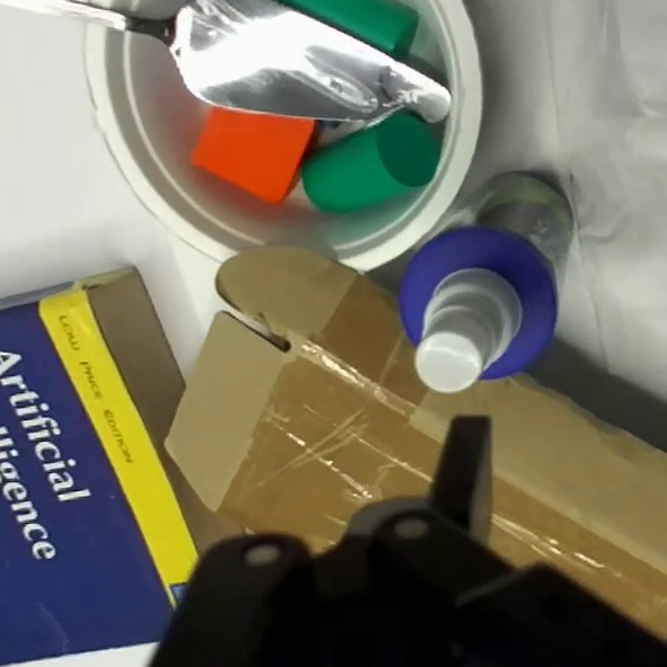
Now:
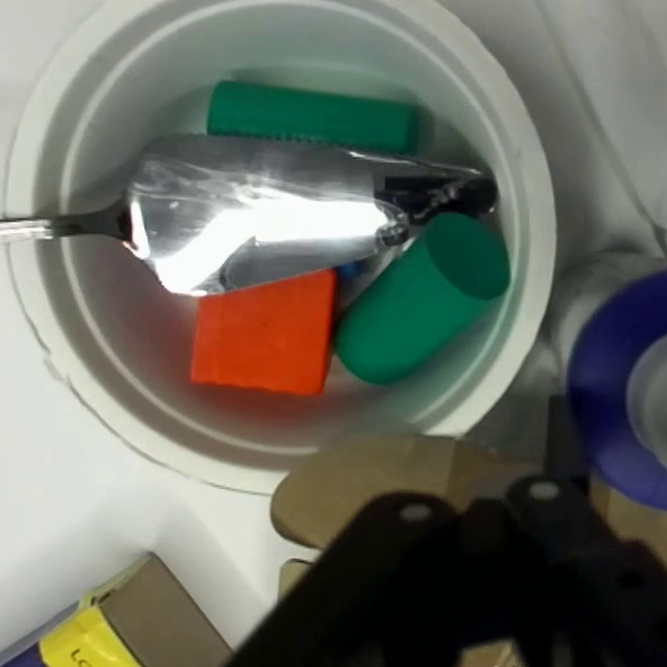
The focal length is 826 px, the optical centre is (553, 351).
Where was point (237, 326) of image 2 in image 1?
[234, 136]
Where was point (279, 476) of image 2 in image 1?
[231, 252]
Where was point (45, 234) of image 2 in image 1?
[116, 25]
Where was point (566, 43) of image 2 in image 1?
[551, 4]
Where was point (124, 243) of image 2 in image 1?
[169, 49]
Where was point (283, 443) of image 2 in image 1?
[242, 230]
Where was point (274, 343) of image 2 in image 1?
[257, 157]
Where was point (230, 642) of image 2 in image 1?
[172, 351]
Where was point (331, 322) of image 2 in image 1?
[302, 157]
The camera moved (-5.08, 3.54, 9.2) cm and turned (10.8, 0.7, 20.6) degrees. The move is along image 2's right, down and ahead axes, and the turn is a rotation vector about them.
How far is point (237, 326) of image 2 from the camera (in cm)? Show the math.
Same point in image 1: (234, 136)
Lens distortion: small
Corrected for the turn = (234, 136) rotated by (-10.8, -0.7, -20.6) degrees = (201, 417)
Disparity in y = 417 - 326 = 91 px
Pixels from centre = 417 - 351 = 66 px
Depth = (focal length * move down - pixels from centre * move ahead) / disparity = (826 * 3.54 - 66 * 9.2) / 91 = (2924.04 - 607.2) / 91 = 2316.84 / 91 = 25.5 cm
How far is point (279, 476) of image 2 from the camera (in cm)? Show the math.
Same point in image 1: (231, 252)
Lens distortion: small
Corrected for the turn = (231, 252) rotated by (-10.8, -0.7, -20.6) degrees = (230, 528)
Disparity in y = 528 - 476 = 52 px
Pixels from centre = 528 - 351 = 177 px
Depth = (focal length * move down - pixels from centre * move ahead) / disparity = (826 * 3.54 - 177 * 9.2) / 52 = (2924.04 - 1628.4) / 52 = 1295.64 / 52 = 24.9 cm
